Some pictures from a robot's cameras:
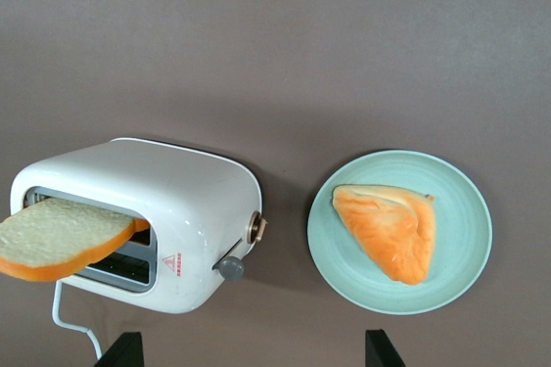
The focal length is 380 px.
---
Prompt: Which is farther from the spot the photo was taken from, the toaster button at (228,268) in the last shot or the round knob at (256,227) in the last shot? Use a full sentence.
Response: Of the toaster button at (228,268) in the last shot and the round knob at (256,227) in the last shot, the one with the larger depth is the round knob.

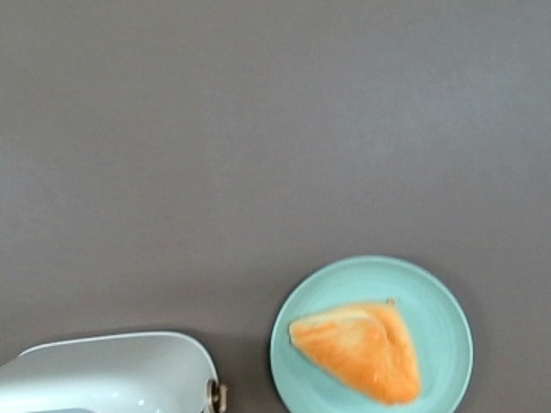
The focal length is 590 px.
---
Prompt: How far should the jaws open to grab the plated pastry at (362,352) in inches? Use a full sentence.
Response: Side to side, the width of the plated pastry at (362,352) is about 3.6 in.

